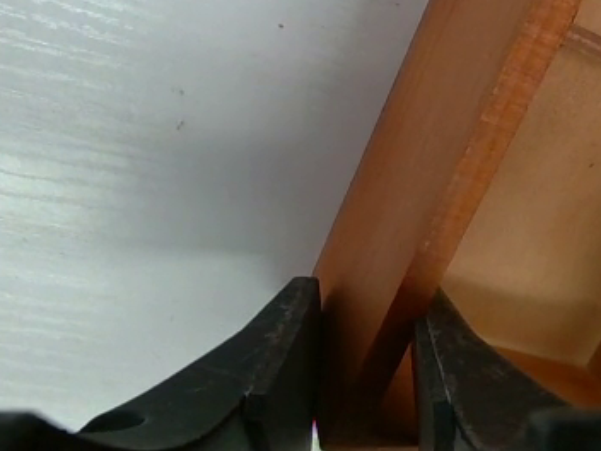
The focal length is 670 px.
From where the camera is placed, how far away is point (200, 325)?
0.174 metres

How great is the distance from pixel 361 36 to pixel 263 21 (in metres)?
0.021

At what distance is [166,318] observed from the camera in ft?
0.565

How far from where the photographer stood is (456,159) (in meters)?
0.107

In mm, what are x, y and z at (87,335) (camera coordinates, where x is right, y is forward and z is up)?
(-51, 172, -27)

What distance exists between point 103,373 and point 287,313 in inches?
3.04

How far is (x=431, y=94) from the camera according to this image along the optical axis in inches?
4.95

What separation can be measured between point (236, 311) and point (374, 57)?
2.84 inches

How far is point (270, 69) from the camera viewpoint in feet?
0.485

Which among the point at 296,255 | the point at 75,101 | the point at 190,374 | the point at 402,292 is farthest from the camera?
the point at 296,255

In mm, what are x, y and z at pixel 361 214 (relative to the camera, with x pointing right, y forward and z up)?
(13, 145, 2)

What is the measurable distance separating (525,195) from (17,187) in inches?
4.56

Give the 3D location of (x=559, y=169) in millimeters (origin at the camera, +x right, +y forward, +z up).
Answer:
(63, 155, 13)

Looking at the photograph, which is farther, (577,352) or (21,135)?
(577,352)

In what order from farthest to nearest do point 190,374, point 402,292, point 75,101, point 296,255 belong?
point 296,255
point 75,101
point 402,292
point 190,374

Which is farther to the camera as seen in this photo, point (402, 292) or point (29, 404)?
point (29, 404)

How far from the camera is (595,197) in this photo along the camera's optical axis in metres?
0.159

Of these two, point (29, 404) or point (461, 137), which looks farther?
point (29, 404)

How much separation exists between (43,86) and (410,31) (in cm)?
7.9

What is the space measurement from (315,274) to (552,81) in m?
0.073

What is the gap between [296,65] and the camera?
14.8 centimetres

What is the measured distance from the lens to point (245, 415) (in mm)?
82

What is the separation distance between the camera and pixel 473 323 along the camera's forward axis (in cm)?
17.3
